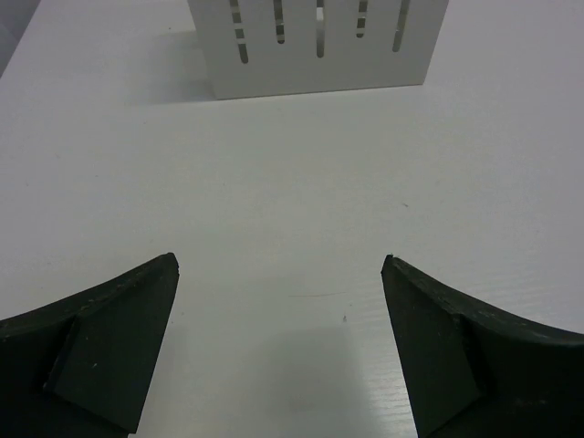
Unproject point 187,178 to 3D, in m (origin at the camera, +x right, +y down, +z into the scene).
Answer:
(-0.084, -0.032, 0.279)

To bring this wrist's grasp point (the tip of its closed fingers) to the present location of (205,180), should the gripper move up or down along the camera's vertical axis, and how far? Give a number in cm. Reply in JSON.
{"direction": "up", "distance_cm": 4.9}

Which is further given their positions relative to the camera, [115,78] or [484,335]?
[115,78]

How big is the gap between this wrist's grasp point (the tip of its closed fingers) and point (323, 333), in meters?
0.081

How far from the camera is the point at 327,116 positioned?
1.005 ft

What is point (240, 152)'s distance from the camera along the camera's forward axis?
0.290 m

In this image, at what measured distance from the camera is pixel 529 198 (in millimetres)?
250

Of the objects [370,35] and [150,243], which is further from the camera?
[370,35]

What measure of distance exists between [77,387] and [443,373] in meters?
0.089

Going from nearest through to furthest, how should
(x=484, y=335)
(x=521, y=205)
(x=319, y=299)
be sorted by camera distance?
1. (x=484, y=335)
2. (x=319, y=299)
3. (x=521, y=205)

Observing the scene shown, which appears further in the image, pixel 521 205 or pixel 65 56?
pixel 65 56

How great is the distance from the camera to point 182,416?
7.54 inches

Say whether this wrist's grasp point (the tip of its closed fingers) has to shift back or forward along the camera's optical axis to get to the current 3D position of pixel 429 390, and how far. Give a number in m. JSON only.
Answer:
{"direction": "back", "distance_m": 0.049}

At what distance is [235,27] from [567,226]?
0.273m

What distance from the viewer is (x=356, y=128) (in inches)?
11.69

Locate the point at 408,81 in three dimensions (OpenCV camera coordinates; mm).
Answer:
(100, -122, 315)

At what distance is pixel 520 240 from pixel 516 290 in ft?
0.122

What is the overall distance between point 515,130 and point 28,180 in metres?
0.396

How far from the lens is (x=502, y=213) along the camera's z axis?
245 millimetres

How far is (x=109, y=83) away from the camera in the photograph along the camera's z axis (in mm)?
348

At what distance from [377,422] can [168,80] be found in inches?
13.09

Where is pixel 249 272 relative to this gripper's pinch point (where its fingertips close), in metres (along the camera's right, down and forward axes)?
(-0.023, 0.016, 0.085)

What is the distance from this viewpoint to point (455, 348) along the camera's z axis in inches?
3.27

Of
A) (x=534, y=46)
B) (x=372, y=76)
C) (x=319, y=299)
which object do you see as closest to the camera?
(x=319, y=299)

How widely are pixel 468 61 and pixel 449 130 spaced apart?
0.320 ft

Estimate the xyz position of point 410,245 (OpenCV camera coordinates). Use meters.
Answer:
(0.076, 0.018, 0.237)

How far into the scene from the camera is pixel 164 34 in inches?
15.29
